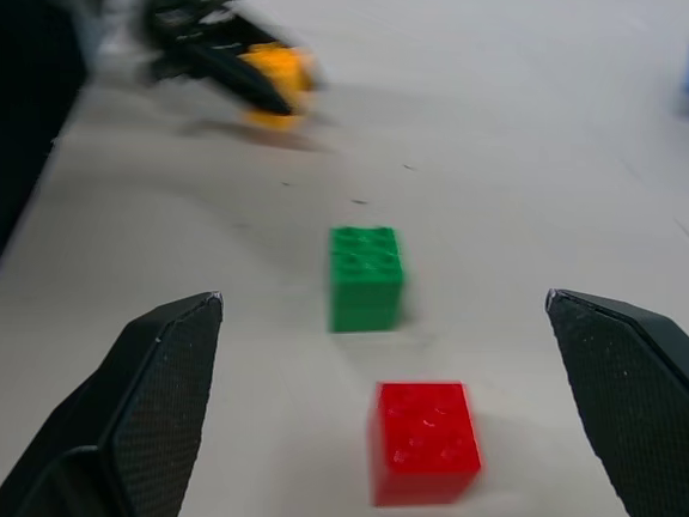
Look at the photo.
### How far off is the spot at (455, 435) from whoever took this picture? Give it in centimeters. Answer in JSON.
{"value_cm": 15}

### whether the spot at (292, 93) is farther from the viewer than the spot at (364, 217)
Answer in JSON.
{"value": true}

### Does the spot at (189, 457) fall at a range of less than 20 cm from the camera? Answer in JSON.
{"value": true}

### Work out which of the spot at (401, 461) and the spot at (140, 417) is closer to the camera. Answer in JSON.
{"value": "spot at (140, 417)"}

### How far does the spot at (610, 354) lie from the point of view of this shot? Give it in centimeters. Answer in JSON.
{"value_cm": 8}

### How far do you reckon the spot at (292, 93) is from the spot at (140, 417)? Give it in centimeters. Answer in JSON.
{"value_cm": 27}

